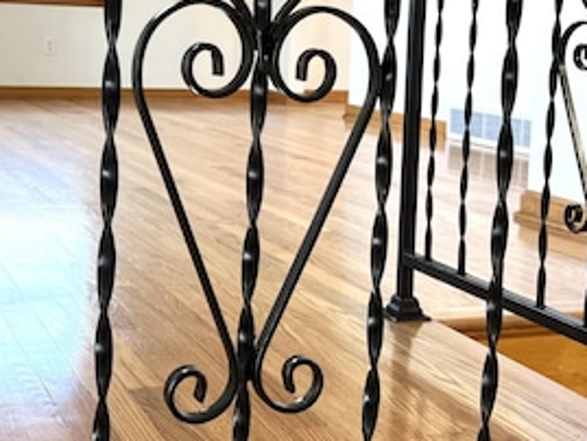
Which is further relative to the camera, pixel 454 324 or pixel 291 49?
pixel 291 49

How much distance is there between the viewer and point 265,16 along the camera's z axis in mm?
774

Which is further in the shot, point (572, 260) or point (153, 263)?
point (572, 260)

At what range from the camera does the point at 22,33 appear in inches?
239

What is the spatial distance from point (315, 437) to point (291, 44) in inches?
216

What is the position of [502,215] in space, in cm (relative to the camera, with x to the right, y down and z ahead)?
(20, -1, 96)

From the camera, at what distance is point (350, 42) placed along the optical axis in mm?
6585

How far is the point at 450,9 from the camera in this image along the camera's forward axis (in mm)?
4955

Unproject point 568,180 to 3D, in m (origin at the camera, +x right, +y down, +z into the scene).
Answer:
(0.82, -0.13, 3.05)

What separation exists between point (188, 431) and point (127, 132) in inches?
134

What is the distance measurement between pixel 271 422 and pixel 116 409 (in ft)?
0.69

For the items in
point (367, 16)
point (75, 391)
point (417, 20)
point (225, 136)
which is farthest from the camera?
point (367, 16)

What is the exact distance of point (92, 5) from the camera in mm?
6183

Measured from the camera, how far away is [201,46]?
79cm

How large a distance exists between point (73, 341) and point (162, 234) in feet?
2.75

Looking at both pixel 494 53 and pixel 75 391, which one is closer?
pixel 75 391

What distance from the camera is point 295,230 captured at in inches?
102

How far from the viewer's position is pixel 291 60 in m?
6.50

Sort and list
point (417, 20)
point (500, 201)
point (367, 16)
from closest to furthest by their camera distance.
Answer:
point (500, 201)
point (417, 20)
point (367, 16)

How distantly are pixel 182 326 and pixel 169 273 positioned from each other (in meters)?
0.35

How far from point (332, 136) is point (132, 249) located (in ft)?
8.98

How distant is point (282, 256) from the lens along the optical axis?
2298 millimetres

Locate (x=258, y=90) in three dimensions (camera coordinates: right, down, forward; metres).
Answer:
(-0.03, -0.11, 0.80)
